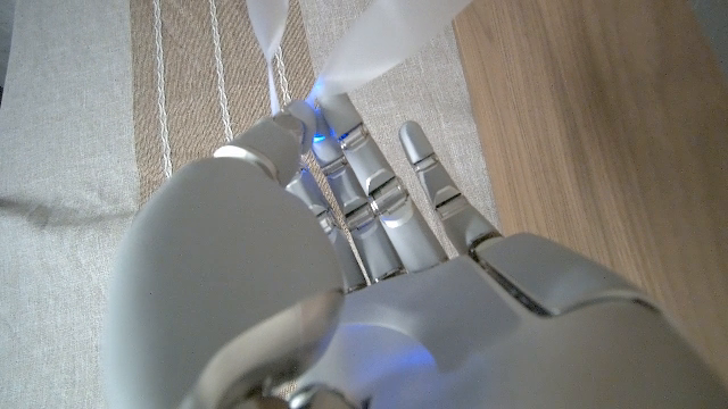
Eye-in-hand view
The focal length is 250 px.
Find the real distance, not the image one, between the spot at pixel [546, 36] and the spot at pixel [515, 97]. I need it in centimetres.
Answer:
6.5 cm
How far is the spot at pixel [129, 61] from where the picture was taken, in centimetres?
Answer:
46.1 cm
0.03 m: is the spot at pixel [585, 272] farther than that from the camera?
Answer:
yes
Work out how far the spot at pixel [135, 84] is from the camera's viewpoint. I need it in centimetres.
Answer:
45.2 cm
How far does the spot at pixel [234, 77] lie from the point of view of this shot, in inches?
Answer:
17.5 in
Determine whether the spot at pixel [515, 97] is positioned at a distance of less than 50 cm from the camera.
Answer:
yes
